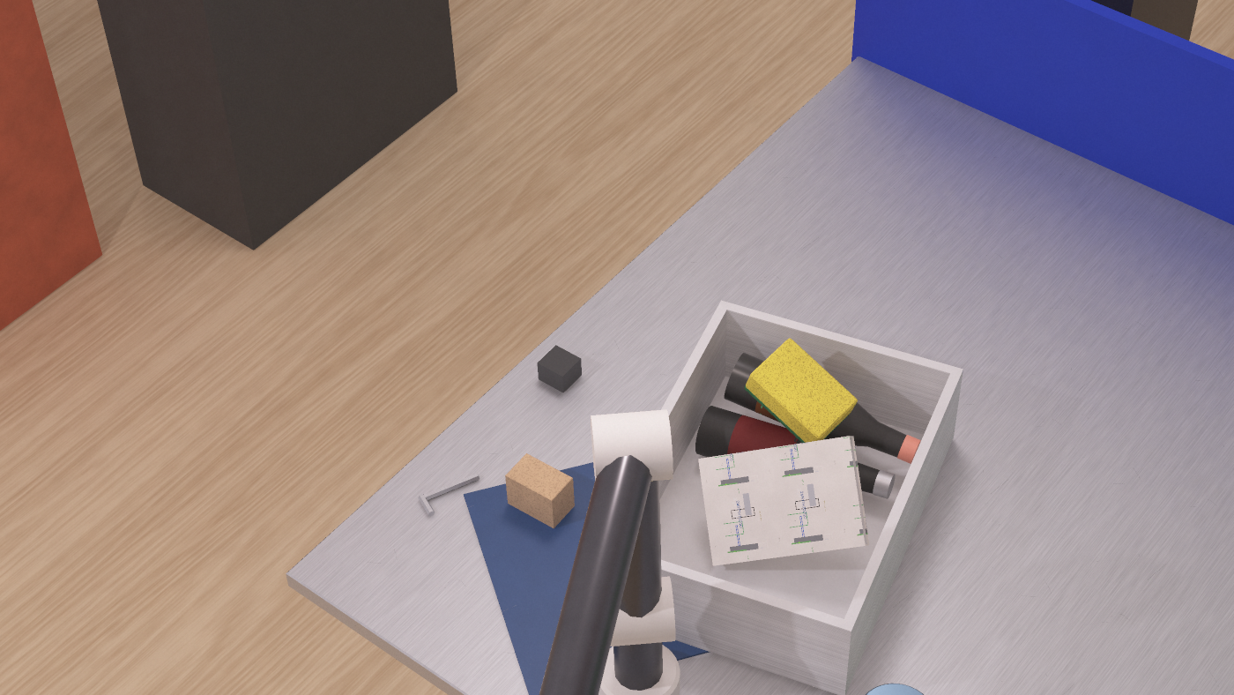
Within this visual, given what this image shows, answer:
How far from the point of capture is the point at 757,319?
2.49m

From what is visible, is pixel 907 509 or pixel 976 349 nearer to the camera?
pixel 907 509

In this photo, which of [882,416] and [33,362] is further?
[33,362]

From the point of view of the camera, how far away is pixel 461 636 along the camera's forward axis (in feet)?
7.66

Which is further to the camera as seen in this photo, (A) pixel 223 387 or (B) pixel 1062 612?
(A) pixel 223 387

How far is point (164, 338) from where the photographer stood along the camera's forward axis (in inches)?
137.83

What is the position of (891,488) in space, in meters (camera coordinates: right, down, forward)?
(0.318, 0.163, 2.430)

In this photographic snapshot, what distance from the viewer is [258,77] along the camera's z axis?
3.44 m

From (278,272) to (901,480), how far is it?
148.3 cm

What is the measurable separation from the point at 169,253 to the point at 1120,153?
1.67 meters

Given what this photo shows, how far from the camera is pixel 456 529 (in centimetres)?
243.9

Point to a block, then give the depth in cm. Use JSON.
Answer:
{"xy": [559, 369], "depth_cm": 257.0}

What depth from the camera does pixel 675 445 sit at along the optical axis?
2455 mm

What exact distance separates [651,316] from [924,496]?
0.45 meters

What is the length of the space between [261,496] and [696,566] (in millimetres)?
1085

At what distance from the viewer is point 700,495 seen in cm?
245.9

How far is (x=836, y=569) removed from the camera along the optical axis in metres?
2.38

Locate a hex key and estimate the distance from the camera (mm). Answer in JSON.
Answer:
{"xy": [444, 490], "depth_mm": 2472}

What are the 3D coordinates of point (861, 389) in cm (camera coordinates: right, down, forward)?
(29.2, 5.0, 250.5)
